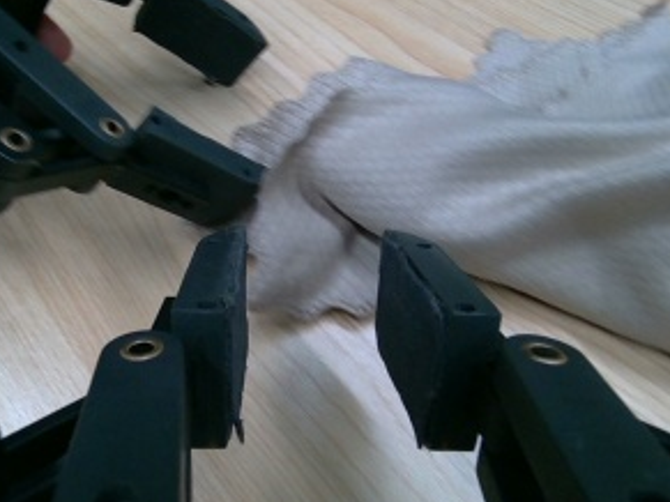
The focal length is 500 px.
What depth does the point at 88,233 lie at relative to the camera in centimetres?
14.2

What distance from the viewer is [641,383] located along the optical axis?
0.441 ft

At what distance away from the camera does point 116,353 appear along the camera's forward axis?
65mm

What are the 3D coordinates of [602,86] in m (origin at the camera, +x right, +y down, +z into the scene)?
(0.094, -0.059, 0.191)

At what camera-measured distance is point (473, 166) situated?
135 millimetres

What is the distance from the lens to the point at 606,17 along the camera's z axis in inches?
8.72

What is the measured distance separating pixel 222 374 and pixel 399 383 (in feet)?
0.11

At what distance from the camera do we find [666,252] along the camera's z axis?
0.13 m

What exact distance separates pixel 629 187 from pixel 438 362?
0.276ft

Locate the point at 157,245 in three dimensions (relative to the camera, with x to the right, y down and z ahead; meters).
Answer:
(-0.052, -0.002, 0.143)

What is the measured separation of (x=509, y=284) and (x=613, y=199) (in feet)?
0.10

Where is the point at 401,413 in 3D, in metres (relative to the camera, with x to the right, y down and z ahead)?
(0.016, 0.040, 0.124)

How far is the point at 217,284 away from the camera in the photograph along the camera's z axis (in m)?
0.08

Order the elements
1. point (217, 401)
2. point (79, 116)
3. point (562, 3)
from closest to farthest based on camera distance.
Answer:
point (217, 401) → point (79, 116) → point (562, 3)

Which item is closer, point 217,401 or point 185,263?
point 217,401

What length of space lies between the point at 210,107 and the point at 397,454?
12.9 cm

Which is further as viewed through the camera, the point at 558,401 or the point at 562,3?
the point at 562,3

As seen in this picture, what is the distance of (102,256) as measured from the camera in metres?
0.14

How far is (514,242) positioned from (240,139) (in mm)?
86

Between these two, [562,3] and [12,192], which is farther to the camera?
[562,3]

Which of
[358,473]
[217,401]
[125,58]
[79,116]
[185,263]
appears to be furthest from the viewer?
[125,58]

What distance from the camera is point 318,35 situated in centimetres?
20.4
